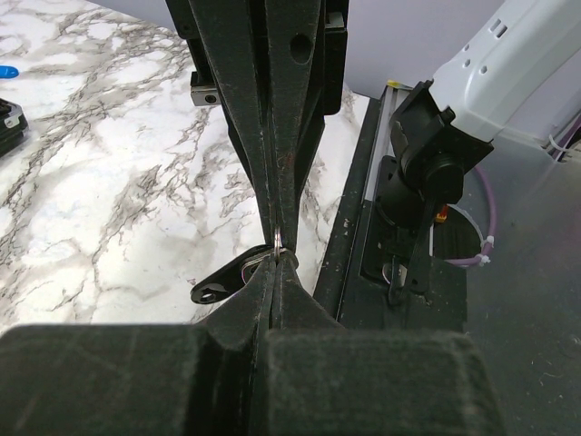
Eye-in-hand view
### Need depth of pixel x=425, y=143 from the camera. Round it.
~0.30 meters

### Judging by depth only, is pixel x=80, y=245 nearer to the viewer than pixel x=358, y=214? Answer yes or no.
yes

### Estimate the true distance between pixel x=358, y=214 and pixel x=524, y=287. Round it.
~0.20 meters

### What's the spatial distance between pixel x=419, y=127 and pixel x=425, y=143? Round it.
~0.02 meters

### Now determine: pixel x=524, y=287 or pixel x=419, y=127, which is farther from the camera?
pixel x=524, y=287

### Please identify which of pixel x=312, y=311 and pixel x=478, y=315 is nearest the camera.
pixel x=312, y=311

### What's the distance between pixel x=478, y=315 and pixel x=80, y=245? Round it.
~0.39 meters

